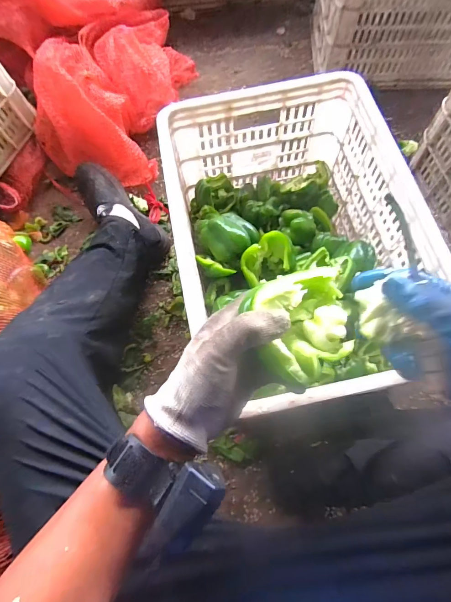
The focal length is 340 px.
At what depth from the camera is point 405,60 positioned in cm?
89.5

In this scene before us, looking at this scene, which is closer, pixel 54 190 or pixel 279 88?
pixel 279 88

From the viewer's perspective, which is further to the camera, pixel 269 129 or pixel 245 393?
pixel 269 129

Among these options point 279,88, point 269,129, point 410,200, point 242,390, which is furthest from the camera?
point 269,129

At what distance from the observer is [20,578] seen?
0.239 metres

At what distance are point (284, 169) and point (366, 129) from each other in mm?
215

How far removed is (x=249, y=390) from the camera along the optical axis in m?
0.313

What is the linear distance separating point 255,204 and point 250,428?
1.460 ft

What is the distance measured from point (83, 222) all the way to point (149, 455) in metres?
0.728

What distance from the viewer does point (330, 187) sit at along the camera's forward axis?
2.442 feet

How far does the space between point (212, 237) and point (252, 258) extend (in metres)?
0.095

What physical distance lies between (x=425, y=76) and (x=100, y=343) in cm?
106.5

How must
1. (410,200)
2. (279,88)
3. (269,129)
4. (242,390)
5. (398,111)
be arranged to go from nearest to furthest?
(242,390)
(410,200)
(279,88)
(269,129)
(398,111)

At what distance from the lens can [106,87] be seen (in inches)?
32.74

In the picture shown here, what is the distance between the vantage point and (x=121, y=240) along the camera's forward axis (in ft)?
2.288

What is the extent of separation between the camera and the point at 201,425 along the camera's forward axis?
273 millimetres

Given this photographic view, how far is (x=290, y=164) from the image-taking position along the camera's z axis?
2.424 feet

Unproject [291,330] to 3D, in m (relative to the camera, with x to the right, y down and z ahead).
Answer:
(0.060, 0.027, 0.310)

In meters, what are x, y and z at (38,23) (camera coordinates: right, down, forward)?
(-0.488, -0.724, 0.893)

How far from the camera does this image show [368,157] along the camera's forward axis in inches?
23.04

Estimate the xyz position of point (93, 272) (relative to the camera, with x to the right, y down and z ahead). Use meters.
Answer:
(-0.220, -0.047, 0.569)

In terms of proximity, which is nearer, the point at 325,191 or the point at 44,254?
the point at 325,191

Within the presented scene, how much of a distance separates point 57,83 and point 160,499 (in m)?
0.922
